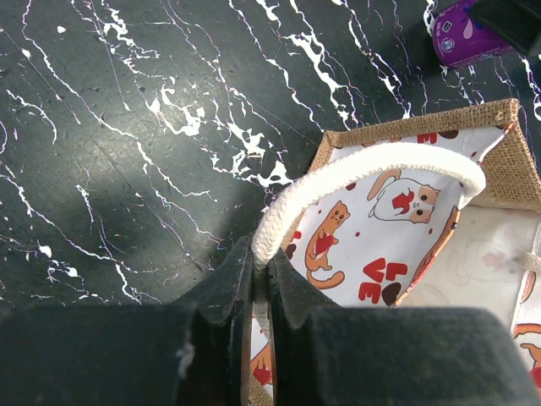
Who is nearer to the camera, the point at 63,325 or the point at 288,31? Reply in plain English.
The point at 63,325 is nearer the lens.

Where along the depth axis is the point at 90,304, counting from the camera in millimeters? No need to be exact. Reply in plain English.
Looks like 232 mm.

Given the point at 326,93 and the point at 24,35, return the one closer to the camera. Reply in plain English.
The point at 24,35, by the look of it.

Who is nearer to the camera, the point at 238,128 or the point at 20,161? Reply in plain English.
The point at 20,161.

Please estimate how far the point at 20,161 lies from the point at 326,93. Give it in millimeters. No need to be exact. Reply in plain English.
Looks like 244 mm.

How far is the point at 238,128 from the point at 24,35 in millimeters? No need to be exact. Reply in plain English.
The distance is about 152 mm.

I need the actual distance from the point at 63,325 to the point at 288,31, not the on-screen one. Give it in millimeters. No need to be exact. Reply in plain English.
Roughly 300 mm.

